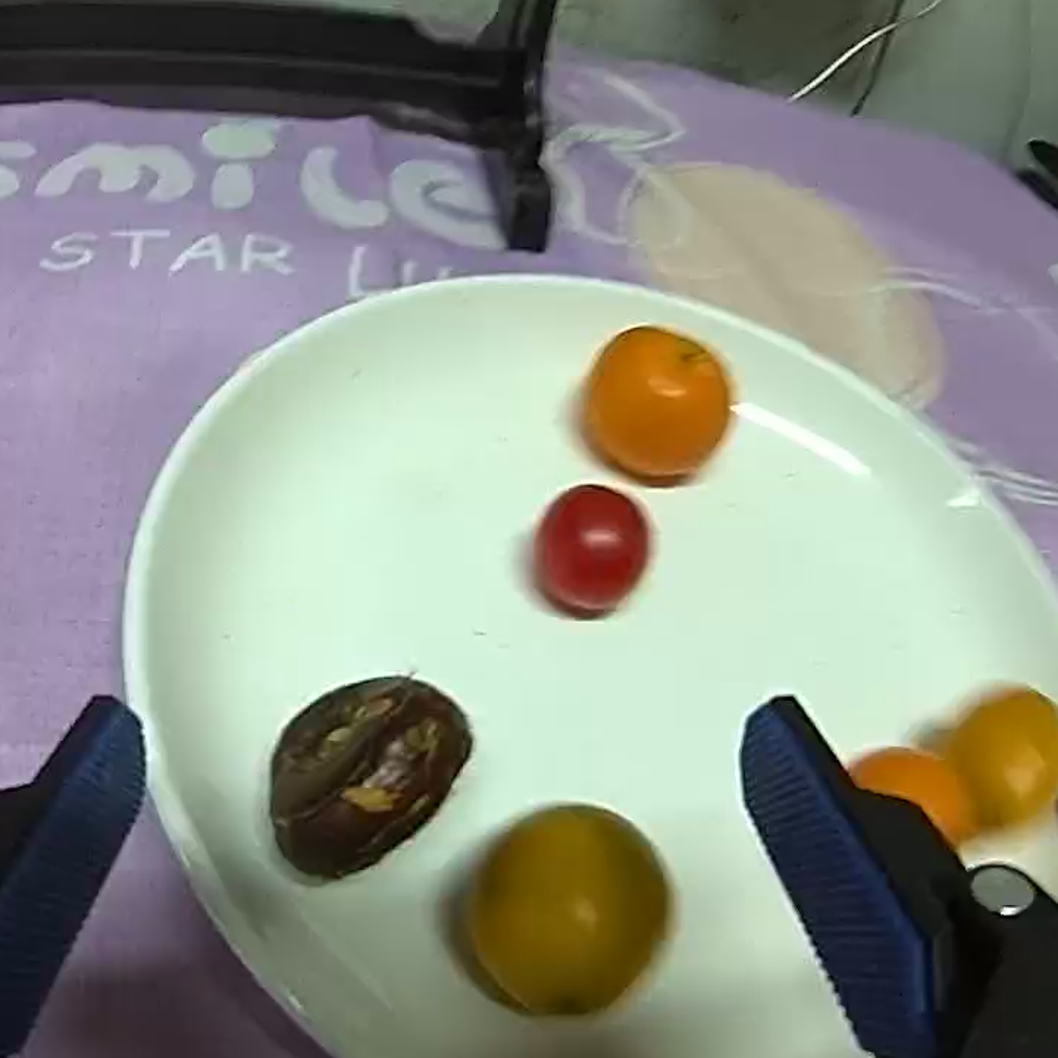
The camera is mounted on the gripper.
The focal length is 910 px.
1. Taking horizontal pixel position as a number rising toward the right, does the mandarin at (657,398) score higher than the yellow-orange fruit at (1010,754)?
no
2. Starting a slow downward pan at the top of the picture, which would a viewer see before the other: the yellow-orange fruit at (1010,754) or the mandarin at (657,398)?
the mandarin
3. If the aim is to nudge the yellow fruit at (566,908) so it ends up nearer the dark brown passion fruit at (371,776), should the gripper contact the yellow fruit at (566,908) on its right or left side from the camera's perspective?
right
4. Imagine looking back at the camera from the far side of the scene. Would the yellow-orange fruit at (1010,754) be on your right or left compared to the cherry tomato at (591,550)?
left
5. Would shifting the dark brown passion fruit at (371,776) a little to the right in the picture bring it closer to the cherry tomato at (591,550) there?
yes
